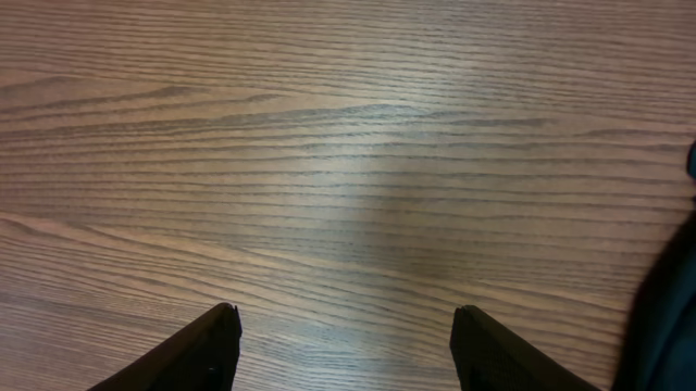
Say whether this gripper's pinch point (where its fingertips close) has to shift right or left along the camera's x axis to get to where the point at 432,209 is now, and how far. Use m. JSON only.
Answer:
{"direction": "right", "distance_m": 0.064}

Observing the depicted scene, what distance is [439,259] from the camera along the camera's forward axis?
10.21 inches

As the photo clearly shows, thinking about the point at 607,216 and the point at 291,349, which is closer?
the point at 607,216

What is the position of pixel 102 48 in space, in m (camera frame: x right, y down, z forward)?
(-0.190, -0.115, 0.274)

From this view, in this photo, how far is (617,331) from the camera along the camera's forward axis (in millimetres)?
249

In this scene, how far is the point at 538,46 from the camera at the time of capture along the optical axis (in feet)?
0.77

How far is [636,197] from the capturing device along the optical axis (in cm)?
23.7

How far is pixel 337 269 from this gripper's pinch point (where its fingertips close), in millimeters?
177

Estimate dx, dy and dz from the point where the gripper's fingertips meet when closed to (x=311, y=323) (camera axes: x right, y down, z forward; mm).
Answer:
(-26, 67, 183)

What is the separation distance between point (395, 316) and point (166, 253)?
190 mm

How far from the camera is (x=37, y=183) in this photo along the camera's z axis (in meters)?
0.29

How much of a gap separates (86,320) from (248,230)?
0.17 meters

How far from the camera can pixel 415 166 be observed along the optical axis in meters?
0.25

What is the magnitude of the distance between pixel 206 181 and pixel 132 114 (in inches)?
3.16

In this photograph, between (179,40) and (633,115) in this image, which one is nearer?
(633,115)

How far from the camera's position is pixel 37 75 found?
0.28 m

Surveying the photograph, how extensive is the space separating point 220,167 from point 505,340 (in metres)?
0.24

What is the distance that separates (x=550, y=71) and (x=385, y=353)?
0.24 metres

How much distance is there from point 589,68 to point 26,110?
1.410ft

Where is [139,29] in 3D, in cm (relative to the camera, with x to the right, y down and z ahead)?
(-15.8, -12.6, 26.9)

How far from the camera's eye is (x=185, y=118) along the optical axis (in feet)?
0.89

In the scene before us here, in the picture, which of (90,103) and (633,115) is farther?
(90,103)

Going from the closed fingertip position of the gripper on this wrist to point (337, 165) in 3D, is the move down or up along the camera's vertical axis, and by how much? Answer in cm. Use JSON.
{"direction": "up", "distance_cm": 5.6}

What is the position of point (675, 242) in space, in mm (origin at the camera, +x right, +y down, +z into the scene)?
(225, 33, 237)

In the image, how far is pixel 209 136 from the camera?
271mm
